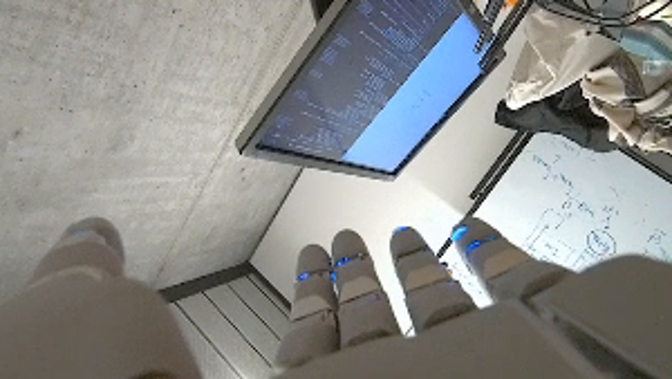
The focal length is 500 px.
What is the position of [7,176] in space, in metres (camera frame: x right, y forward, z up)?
(-0.827, 1.150, 0.031)

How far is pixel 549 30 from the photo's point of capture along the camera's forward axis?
1.24 m

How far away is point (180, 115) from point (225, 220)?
2.461 ft

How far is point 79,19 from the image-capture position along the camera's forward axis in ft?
3.58

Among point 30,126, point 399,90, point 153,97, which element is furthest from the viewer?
point 153,97

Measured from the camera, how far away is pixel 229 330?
2178 mm

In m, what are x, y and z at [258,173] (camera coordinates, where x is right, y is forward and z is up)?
(-0.363, 2.226, 0.062)

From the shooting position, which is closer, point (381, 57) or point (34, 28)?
point (381, 57)

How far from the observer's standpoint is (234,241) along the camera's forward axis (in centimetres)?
242.9

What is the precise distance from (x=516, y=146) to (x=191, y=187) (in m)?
1.21

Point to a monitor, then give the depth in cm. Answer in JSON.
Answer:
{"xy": [386, 61], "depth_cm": 84.9}

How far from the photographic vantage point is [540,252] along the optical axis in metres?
1.94

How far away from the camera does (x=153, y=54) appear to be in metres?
1.33

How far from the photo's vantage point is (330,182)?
251.7 centimetres

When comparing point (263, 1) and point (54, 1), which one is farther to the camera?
point (263, 1)

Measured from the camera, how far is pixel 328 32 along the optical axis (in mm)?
692

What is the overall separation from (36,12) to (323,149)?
0.68m

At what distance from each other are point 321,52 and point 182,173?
1.18 meters
